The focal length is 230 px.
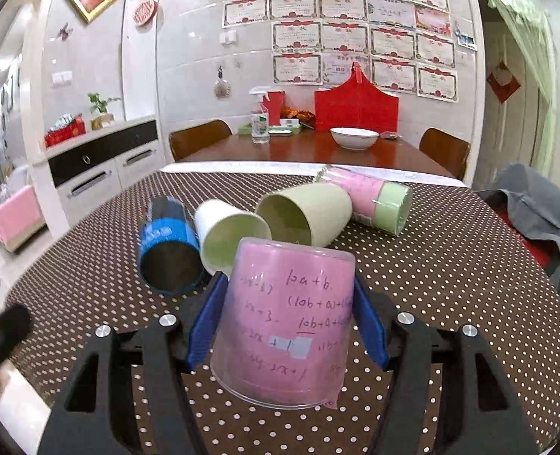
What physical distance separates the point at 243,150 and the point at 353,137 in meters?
0.362

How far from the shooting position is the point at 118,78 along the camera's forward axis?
3.915ft

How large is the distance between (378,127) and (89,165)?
1493 mm

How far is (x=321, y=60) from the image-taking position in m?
1.029

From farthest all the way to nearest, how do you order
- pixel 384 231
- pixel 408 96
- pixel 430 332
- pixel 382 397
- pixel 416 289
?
pixel 408 96 > pixel 384 231 > pixel 416 289 > pixel 382 397 > pixel 430 332

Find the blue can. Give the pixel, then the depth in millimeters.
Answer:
[169,242], 205 millimeters

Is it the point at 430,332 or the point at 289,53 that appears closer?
the point at 430,332

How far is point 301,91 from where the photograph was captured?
114.7cm

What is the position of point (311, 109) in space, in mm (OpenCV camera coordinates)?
(177, -660, 1188)

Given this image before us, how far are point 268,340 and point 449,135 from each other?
109.8 centimetres

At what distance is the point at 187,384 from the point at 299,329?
12.5 cm

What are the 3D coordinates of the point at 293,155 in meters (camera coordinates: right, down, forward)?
(0.039, -0.207, 0.655)

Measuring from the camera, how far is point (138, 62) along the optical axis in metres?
1.144

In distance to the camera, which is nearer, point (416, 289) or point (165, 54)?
point (416, 289)

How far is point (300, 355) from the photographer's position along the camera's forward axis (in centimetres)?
8.0

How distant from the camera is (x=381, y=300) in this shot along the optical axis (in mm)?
86

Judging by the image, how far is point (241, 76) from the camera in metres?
1.157

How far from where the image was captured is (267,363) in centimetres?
8.0
